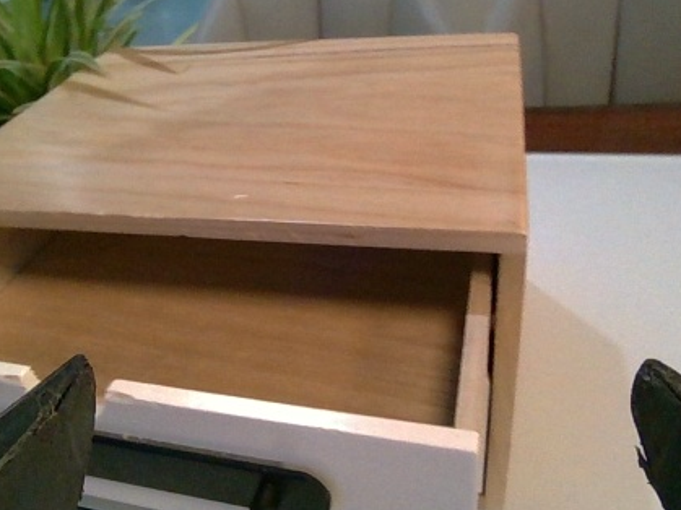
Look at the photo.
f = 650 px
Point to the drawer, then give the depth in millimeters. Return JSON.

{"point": [322, 462], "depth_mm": 234}

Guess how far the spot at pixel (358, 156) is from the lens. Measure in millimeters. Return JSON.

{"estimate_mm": 350}

